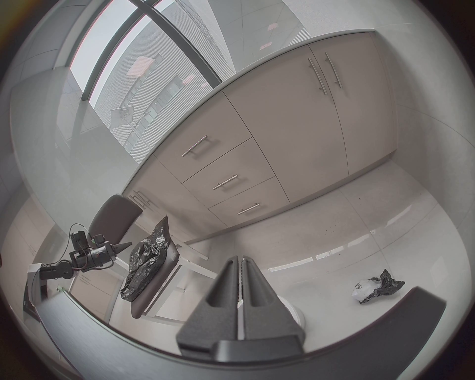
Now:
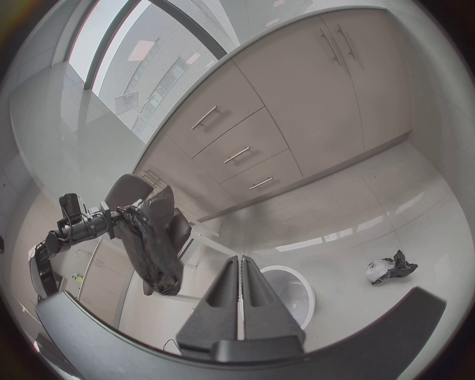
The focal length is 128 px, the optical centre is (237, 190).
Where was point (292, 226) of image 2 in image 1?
[280, 250]
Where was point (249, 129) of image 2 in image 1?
[237, 158]
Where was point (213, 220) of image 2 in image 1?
[201, 242]
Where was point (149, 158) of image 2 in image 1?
[139, 180]
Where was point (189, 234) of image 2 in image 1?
[177, 260]
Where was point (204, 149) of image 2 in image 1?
[193, 175]
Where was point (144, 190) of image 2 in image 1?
[134, 212]
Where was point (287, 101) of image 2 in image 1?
[273, 132]
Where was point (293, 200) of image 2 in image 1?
[280, 224]
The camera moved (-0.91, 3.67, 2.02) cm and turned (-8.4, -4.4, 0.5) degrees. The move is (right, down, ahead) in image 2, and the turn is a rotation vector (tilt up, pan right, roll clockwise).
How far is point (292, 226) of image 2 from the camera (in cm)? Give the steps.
Same point in image 1: (280, 250)
Lens distortion: too large to triangulate
Depth by eye ≈ 66.2 cm
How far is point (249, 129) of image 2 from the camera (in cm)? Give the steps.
Same point in image 1: (237, 158)
Lens distortion: small
Without the rotation = (237, 158) rotated by (8.4, 4.4, -0.5) degrees = (247, 137)
Parallax in y = 137 − 129 = 8 px, too small to triangulate
Depth by eye ≈ 51.7 cm
